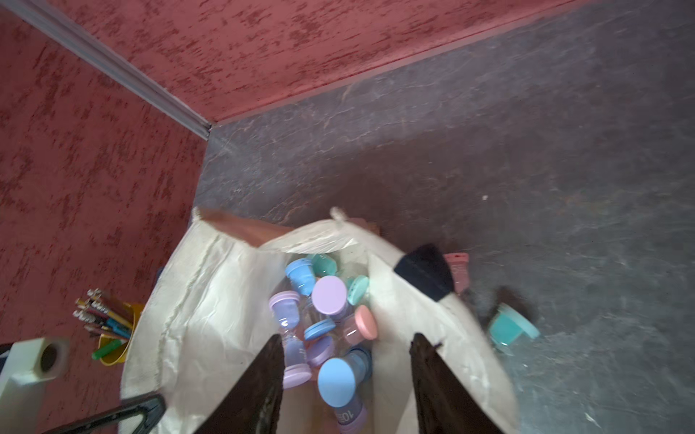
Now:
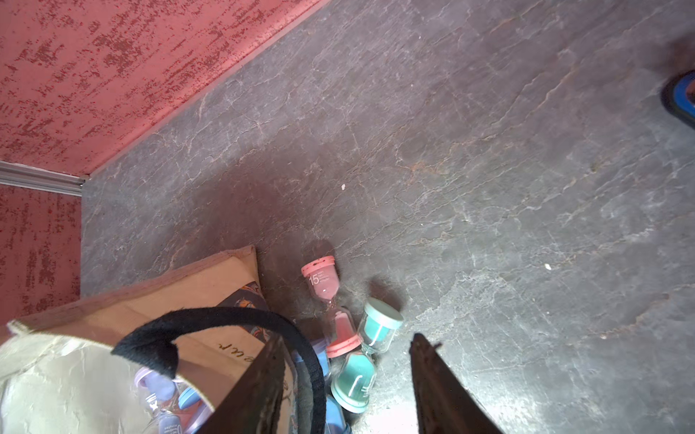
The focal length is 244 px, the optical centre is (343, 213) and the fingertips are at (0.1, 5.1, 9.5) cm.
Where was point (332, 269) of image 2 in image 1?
[468, 266]
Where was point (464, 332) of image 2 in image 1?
[599, 366]
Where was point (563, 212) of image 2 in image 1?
out of view
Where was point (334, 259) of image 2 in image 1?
[467, 258]
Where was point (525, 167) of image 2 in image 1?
out of view
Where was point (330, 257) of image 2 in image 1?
[467, 255]
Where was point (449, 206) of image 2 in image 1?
[604, 245]
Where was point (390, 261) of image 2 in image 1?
[525, 277]
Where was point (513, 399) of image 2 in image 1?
out of view
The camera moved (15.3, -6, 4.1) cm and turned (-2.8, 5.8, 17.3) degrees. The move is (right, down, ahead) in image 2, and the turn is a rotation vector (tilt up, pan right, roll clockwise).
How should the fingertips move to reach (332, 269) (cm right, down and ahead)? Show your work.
In image 1: (468, 266)
Lens distortion: small
Without the rotation = (468, 266) rotated by (2.8, -5.8, -17.3) degrees = (446, 218)
Disparity in x = 446 - 332 = 114 px
Pixels from centre = 446 - 343 = 103 px
Depth = (focal length * move right - pixels from centre * move ahead) / disparity = (244 * 15.3 - 103 * 4.1) / 114 = (3733.2 - 422.3) / 114 = 3310.9 / 114 = 29.0 cm
Right of the camera: about -1.2 cm
Down from the camera: about 6.3 cm
From the fingertips = (right, down, depth) - fingertips = (-1.2, 6.3, 29.0) - (0.1, 5.1, 9.5) = (-1.3, 1.2, 19.5) cm
If I closed now, would that point be between the fingertips? no
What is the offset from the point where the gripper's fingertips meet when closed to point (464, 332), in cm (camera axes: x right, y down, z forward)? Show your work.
In image 1: (599, 366)
Lens distortion: small
Without the rotation = (599, 366) rotated by (2.8, -5.8, -17.3) degrees = (575, 267)
Disparity in x = 575 - 464 = 111 px
Pixels from centre = 575 - 343 = 232 px
Depth = (focal length * move right - pixels from centre * move ahead) / disparity = (244 * 15.3 - 232 * 4.1) / 111 = (3733.2 - 951.2) / 111 = 2782 / 111 = 25.1 cm
Right of the camera: about 12.6 cm
Down from the camera: about 11.4 cm
From the fingertips = (right, down, depth) - fingertips = (12.6, 11.4, 25.1) - (0.1, 5.1, 9.5) = (12.5, 6.3, 15.6) cm
If I closed now, would that point be between the fingertips? no
